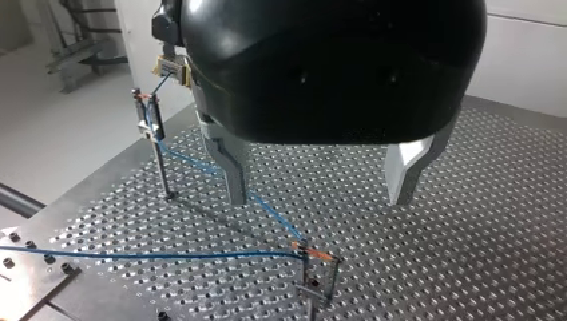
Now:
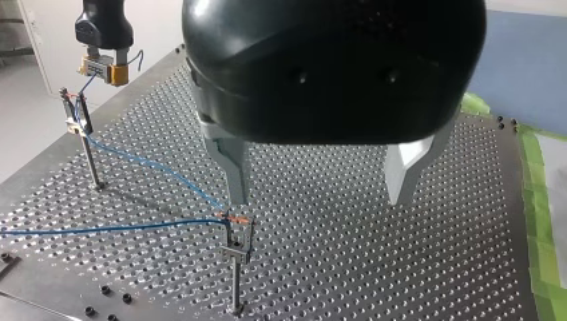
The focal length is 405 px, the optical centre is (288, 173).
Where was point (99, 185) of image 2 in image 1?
[169, 194]
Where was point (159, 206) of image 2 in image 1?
[229, 222]
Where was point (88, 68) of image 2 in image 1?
[162, 68]
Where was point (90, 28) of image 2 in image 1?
[166, 23]
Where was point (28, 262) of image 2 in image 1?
[88, 275]
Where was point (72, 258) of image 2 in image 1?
[132, 275]
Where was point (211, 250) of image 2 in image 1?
[282, 279]
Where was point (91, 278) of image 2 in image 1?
[149, 300]
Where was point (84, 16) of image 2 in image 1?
[162, 10]
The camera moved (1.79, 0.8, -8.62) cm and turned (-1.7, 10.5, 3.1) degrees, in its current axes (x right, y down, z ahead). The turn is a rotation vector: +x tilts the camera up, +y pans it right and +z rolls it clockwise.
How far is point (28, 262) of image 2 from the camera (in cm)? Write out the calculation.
Same point in image 1: (88, 275)
Lens distortion: small
With the camera's turn undone = (88, 275) rotated by (1.7, -10.5, -3.1) degrees = (-6, 287)
Shift in x = -6 - 28 = -34 px
Pixels from centre = -6 - 288 = -294 px
Depth = (focal length · move right - pixels from centre · move ahead) / shift = (405 · 1.79 - (-294) · (-8.62)) / (-34) = (724.95 - 2534.28) / (-34) = -1809.33 / (-34) = 53.2 cm
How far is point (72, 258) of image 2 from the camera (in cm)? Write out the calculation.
Same point in image 1: (132, 275)
Lens distortion: small
With the camera's turn undone = (132, 275) rotated by (1.7, -10.5, -3.1) degrees = (47, 282)
Shift in x = 47 - 72 = -25 px
Pixels from centre = 47 - 288 = -241 px
Depth = (focal length · move right - pixels from centre · move ahead) / shift = (405 · 1.79 - (-241) · (-8.62)) / (-25) = (724.95 - 2077.42) / (-25) = -1352.47 / (-25) = 54.1 cm
